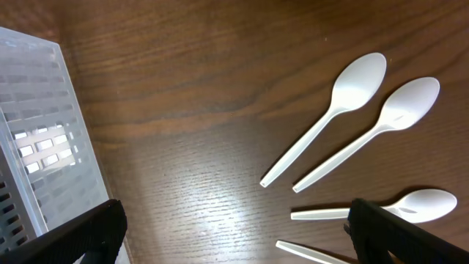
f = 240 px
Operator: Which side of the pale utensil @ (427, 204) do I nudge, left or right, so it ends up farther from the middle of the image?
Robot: left
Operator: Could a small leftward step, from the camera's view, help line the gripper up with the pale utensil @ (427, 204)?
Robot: no
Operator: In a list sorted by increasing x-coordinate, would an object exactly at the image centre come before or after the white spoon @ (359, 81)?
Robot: before
